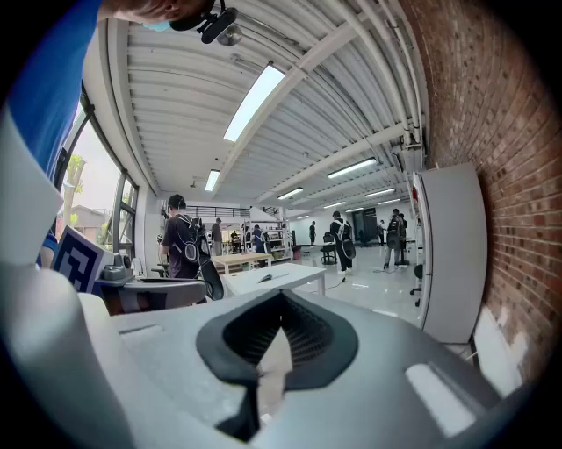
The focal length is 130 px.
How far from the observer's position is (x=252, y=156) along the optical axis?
9.016 feet

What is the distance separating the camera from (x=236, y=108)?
1.461 m

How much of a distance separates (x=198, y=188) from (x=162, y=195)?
4.726 ft

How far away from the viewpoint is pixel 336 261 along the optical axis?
4708 mm

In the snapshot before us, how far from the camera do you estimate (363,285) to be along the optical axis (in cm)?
238.9

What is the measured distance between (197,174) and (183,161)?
694mm

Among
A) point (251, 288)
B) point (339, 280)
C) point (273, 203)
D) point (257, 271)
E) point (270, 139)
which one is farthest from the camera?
point (273, 203)

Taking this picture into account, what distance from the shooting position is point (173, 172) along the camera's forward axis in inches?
108.63

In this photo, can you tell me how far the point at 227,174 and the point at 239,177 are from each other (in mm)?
359

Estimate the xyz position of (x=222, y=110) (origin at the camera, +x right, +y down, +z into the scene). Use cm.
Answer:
(-86.7, -165.8, 143.5)

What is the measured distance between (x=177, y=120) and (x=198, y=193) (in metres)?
3.467

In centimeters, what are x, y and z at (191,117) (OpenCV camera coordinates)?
(-136.3, -162.2, 140.0)

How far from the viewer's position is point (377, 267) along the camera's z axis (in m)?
3.286

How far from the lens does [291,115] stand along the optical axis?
1.707 metres

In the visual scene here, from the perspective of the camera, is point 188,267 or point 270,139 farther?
point 270,139

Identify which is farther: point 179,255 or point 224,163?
point 224,163

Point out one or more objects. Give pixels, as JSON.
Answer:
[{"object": "book", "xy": [262, 277]}]

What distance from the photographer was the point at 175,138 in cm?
170.1
